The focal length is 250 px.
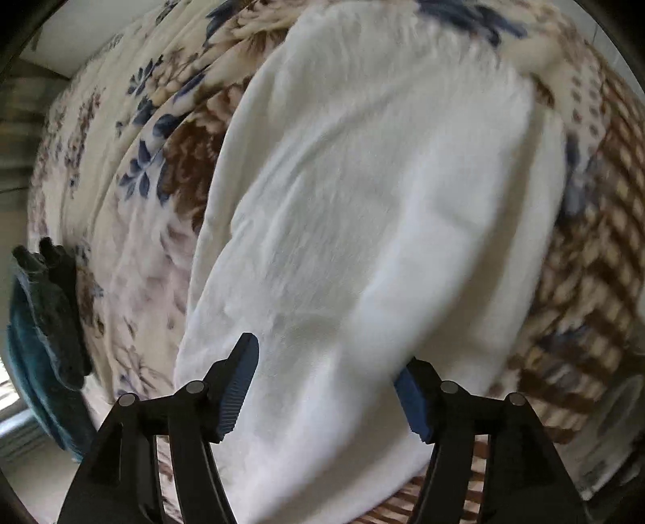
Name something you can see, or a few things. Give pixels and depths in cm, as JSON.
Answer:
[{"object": "smooth pant leg", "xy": [383, 202], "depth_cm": 11.4}]

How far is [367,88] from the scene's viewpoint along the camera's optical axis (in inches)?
4.21

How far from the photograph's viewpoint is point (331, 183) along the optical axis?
0.12 meters

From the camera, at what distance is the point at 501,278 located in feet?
0.32

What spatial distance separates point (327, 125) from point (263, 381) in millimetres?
154

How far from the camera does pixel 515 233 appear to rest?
3.64 inches

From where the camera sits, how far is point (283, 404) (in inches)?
5.58

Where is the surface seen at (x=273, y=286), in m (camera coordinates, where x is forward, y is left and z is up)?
(0.135, 0.026, -0.008)

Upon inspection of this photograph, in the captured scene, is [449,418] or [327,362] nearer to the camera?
[449,418]

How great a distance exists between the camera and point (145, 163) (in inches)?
6.77

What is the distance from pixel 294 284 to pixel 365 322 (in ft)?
0.14

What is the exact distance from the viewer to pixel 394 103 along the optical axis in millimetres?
104

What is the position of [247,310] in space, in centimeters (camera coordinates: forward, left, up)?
(14.2, 4.4, -2.3)

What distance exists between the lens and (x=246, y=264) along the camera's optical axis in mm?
142

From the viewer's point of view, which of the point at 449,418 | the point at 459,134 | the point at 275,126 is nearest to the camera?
the point at 449,418

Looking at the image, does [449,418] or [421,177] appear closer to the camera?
[449,418]

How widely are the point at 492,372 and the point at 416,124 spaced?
0.13 meters

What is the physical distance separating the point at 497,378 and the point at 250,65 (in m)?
0.25
